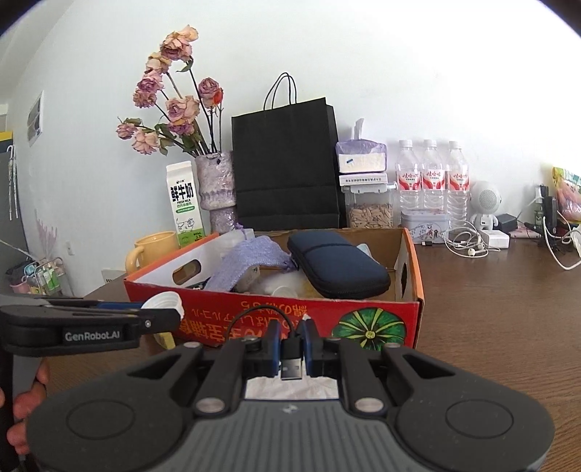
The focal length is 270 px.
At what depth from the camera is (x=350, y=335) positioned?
8.09 inches

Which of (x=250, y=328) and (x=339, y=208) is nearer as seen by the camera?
(x=250, y=328)

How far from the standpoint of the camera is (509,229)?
507 millimetres

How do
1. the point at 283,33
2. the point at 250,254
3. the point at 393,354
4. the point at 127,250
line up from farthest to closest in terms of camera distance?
the point at 127,250, the point at 283,33, the point at 250,254, the point at 393,354

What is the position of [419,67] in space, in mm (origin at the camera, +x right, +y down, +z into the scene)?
(325, -494, 492)

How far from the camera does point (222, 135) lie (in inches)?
28.48

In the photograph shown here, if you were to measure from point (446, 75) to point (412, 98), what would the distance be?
124 millimetres

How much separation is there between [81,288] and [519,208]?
216.4 centimetres

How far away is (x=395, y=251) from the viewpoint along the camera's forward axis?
391 mm

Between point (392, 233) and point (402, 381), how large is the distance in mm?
348

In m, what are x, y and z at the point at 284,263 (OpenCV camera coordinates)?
(-0.008, 0.002, 0.311)

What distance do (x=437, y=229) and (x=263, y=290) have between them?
1.360ft

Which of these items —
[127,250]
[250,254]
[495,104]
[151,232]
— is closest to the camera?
[250,254]

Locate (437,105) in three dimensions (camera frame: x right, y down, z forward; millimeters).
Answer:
(364, -390, 517)

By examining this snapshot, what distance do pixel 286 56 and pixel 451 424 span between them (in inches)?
31.94

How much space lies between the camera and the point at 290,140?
1.880 ft

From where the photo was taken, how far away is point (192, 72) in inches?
26.53

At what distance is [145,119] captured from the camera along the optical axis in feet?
2.587

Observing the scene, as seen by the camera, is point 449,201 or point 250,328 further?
point 449,201

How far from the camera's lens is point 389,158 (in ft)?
1.992

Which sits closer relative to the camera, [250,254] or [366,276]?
[366,276]

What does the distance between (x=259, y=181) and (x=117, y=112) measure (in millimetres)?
803

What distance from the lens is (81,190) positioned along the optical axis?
1045 mm
